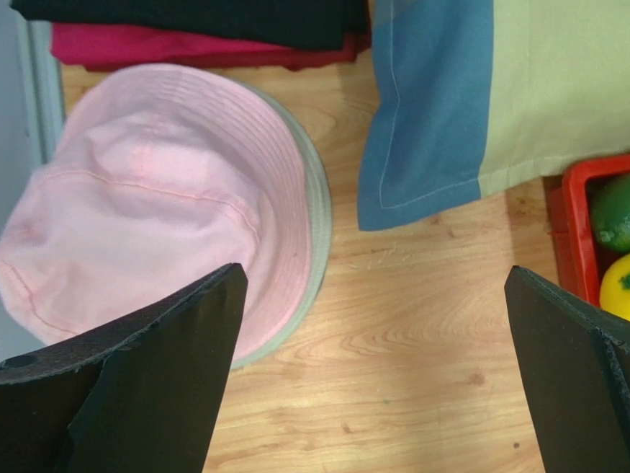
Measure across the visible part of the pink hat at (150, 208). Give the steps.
Real size: about 23.0 cm
Edge pixels: (24, 194), (331, 230)
Apparent size = sqrt((331 - 24)^2 + (230 - 194)^2) = 309 px
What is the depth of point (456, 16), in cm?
32.2
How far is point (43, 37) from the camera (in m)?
0.449
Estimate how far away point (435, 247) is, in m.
0.450
